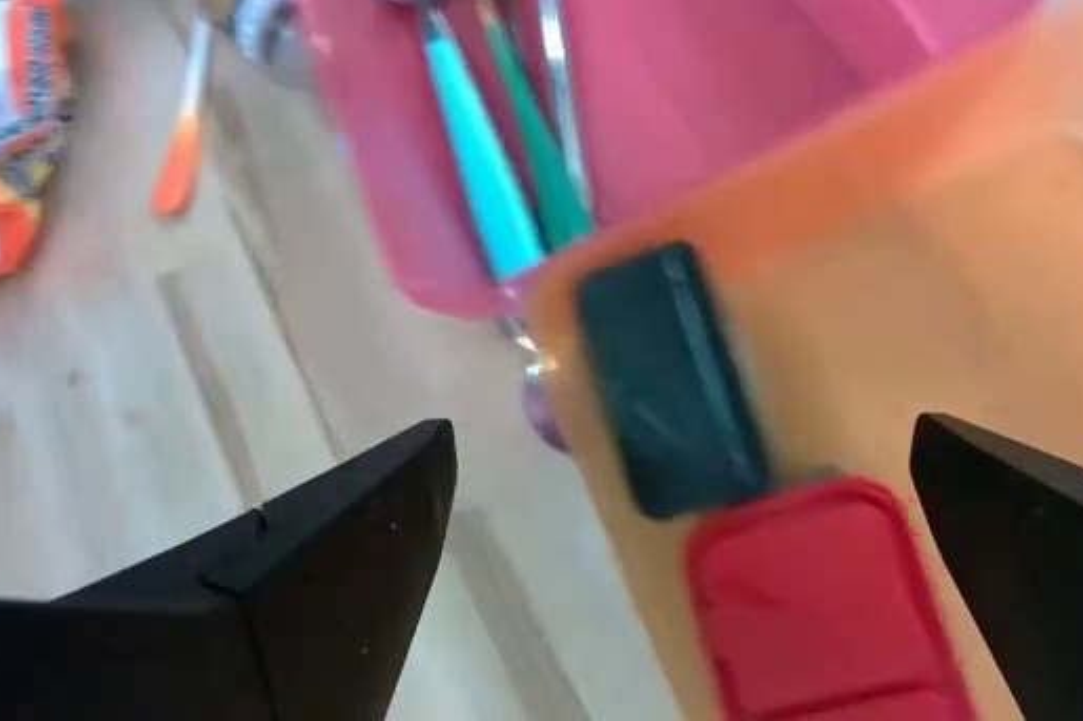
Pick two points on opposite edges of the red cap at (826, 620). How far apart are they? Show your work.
True span ≈ 4.5 cm
Edge pixels: (709, 653), (930, 592)
Span in pixels = √((930 - 709)² + (653 - 592)²) = 229 px
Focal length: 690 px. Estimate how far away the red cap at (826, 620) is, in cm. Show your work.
Distance = focal length · true span / span in pixels = 690 · 4.5 / 229 = 13.6 cm
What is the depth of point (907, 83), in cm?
16.3
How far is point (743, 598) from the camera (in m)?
0.137
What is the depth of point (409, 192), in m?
0.215
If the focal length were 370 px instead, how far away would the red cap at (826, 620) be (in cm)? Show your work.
Distance = focal length · true span / span in pixels = 370 · 4.5 / 229 = 7.3 cm
